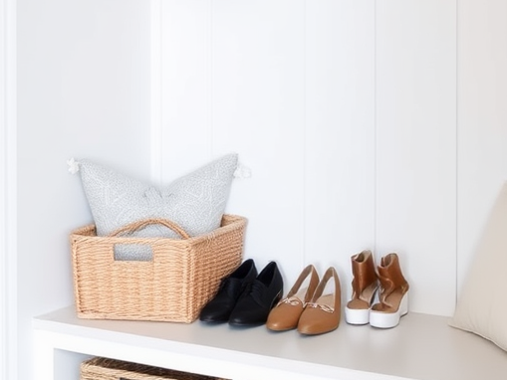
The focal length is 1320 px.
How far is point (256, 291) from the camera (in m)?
3.000
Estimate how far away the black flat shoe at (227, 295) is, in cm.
308.6
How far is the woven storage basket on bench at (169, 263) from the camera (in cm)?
302.3
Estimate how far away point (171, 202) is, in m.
3.150
